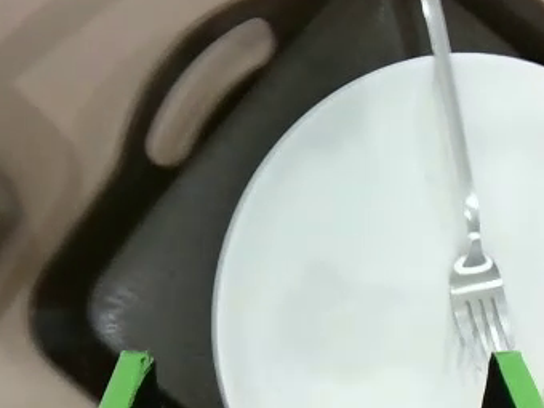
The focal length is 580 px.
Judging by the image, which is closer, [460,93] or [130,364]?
[130,364]

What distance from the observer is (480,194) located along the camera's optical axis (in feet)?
0.896

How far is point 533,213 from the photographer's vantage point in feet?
0.896

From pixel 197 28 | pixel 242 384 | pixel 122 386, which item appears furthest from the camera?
pixel 197 28

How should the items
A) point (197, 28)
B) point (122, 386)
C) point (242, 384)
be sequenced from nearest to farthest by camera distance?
1. point (122, 386)
2. point (242, 384)
3. point (197, 28)

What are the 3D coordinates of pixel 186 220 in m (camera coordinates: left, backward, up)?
(0.041, -0.275, -0.007)

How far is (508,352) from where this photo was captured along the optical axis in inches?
5.02

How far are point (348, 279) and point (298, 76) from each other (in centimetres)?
10.3

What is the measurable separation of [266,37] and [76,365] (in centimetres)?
18.8

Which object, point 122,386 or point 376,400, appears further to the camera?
point 376,400

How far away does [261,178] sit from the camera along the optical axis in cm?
26.1

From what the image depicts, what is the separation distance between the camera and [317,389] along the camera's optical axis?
0.257 m

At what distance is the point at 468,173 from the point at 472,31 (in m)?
0.083

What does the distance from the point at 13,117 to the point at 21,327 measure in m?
0.105

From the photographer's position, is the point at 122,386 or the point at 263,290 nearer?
the point at 122,386

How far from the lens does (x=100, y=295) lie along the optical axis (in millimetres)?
270

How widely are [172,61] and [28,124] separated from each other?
80 millimetres

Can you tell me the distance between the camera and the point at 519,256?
0.273m

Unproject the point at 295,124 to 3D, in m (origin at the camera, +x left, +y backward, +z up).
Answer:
(-0.011, -0.282, 0.039)

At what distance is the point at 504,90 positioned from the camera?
270 millimetres

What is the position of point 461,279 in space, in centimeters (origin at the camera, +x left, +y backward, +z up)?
(-9.3, -27.3, -3.7)

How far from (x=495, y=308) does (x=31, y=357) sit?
233mm

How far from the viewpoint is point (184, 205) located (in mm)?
276
